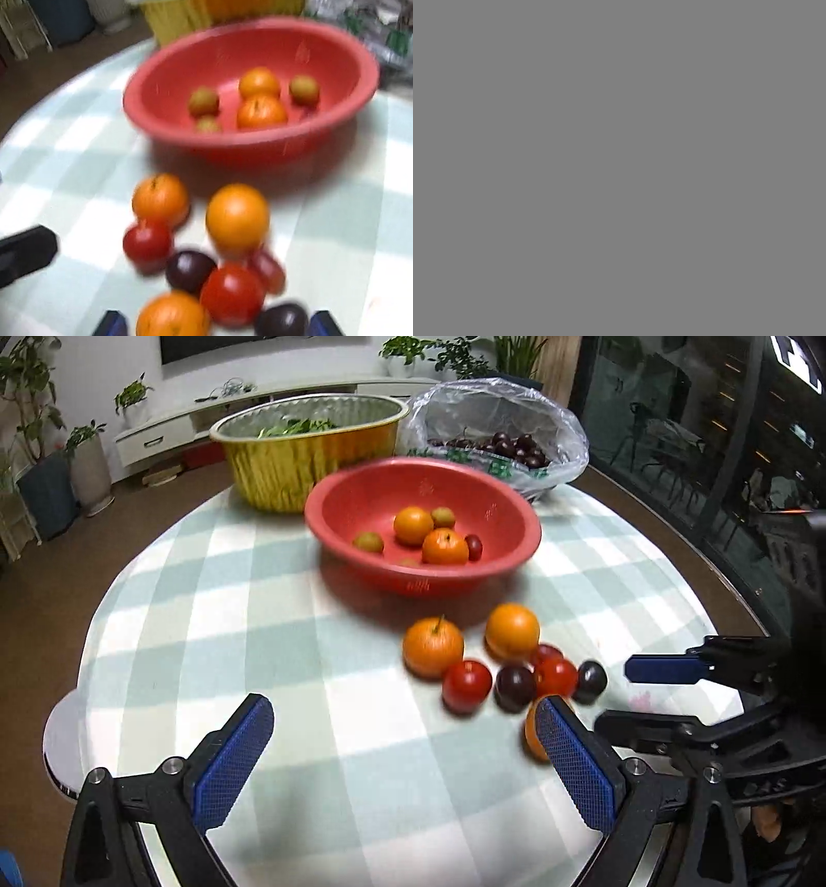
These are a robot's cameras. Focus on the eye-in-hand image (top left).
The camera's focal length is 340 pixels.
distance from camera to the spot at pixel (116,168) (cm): 29
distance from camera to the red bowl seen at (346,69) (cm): 25
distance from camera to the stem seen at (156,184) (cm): 22
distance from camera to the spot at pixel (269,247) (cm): 20
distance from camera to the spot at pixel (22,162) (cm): 34
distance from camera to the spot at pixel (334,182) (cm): 22
